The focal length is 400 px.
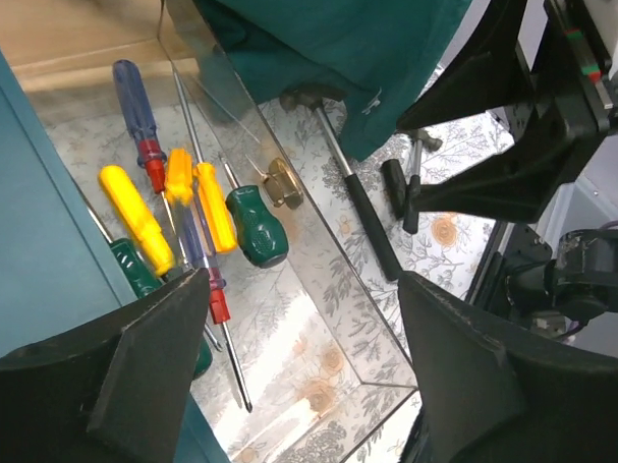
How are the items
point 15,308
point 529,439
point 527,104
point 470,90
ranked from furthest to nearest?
point 470,90 → point 527,104 → point 15,308 → point 529,439

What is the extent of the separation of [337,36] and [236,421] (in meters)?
0.356

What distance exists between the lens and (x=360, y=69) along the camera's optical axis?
41.4 centimetres

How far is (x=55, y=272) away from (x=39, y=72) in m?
0.220

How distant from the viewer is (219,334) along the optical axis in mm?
358

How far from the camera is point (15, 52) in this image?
0.347m

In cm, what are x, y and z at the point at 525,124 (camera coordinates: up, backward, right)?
(6.8, -25.1, 13.7)

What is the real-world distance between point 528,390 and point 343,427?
35.8 cm

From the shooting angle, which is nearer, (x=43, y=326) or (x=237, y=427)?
(x=43, y=326)

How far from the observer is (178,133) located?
15.56 inches

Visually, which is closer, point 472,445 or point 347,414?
point 472,445

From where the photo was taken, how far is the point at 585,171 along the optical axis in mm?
664

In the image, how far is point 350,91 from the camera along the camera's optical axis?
475 millimetres

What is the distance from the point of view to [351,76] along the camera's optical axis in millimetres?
426

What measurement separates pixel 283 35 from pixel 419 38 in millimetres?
122

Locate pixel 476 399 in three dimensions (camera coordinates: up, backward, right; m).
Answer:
(-0.035, -0.082, 0.035)

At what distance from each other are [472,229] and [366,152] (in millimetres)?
196

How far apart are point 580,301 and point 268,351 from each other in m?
0.317

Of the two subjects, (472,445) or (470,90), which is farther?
(470,90)

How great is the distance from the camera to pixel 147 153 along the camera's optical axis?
27.8 cm

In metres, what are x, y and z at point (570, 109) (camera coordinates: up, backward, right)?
(0.056, -0.183, 0.121)

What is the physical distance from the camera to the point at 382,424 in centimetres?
39.8

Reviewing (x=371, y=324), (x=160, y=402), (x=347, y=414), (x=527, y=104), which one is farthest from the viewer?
(x=371, y=324)
